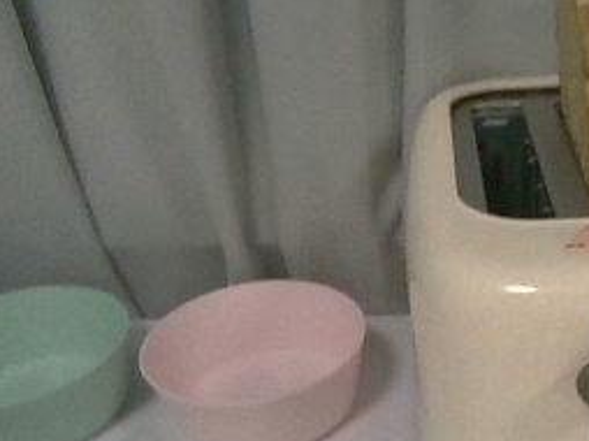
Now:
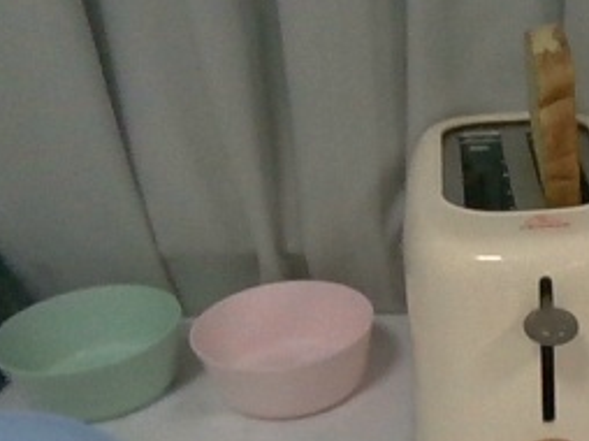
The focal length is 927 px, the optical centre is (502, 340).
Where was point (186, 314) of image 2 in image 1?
[140, 316]
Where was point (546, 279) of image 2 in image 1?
out of view
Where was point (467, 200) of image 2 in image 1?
[489, 202]
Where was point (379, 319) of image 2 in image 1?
[371, 323]
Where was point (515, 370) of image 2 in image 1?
[560, 433]
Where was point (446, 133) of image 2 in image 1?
[455, 105]
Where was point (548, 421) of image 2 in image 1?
out of view
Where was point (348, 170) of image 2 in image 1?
[332, 147]
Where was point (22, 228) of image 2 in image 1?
out of view
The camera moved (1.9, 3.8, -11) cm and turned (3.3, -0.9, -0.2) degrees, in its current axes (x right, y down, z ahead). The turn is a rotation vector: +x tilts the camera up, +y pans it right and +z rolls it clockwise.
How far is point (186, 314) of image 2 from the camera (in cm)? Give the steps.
Same point in image 1: (140, 316)
Lens distortion: small
With the camera's turn undone = (140, 316) rotated by (-3.3, 0.9, 0.2) degrees = (157, 368)
Parallax in y = 368 - 314 = 54 px
Pixels from centre = 368 - 340 = 28 px
Depth = (focal length * move down - pixels from centre * move ahead) / parallax = (927 * 3.8 - 28 * (-11)) / 54 = (3522.6 - (-308)) / 54 = 3830.6 / 54 = 70.9 cm
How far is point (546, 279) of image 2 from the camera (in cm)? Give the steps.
Same point in image 1: out of view, so can't triangulate
Depth by eye: about 41.3 cm
